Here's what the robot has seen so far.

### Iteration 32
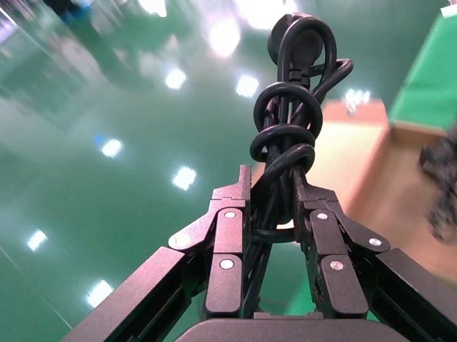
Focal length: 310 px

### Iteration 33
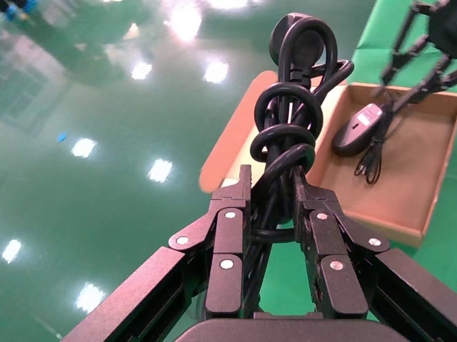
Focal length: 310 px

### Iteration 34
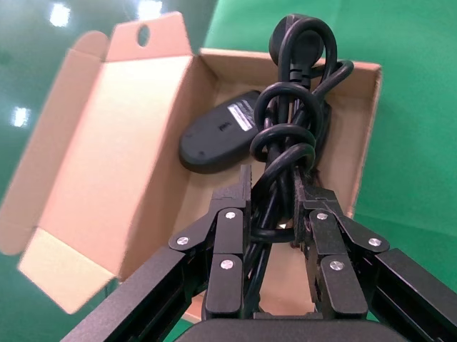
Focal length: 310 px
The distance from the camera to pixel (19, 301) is 37.8 centimeters.
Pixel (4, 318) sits 38.0 centimeters from the camera.
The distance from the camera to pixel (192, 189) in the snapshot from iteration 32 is 69.9 centimeters.
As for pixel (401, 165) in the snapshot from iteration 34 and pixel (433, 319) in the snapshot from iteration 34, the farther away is pixel (401, 165) in the snapshot from iteration 34.
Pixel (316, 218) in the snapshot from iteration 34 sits 11.8 centimeters from the camera.
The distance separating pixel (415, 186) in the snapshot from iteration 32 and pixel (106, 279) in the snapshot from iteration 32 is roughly 63.6 centimeters.
